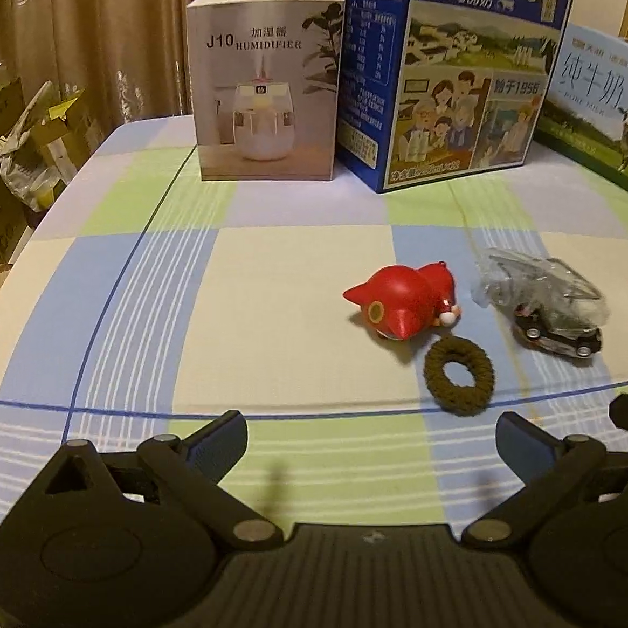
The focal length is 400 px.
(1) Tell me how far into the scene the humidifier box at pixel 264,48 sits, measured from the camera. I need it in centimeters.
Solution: 27cm
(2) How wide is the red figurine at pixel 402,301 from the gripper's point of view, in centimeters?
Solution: 4cm
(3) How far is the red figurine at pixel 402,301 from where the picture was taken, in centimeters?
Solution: 23cm
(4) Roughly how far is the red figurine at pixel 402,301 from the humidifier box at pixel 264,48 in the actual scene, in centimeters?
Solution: 24cm
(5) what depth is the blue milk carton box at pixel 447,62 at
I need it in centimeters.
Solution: 29cm
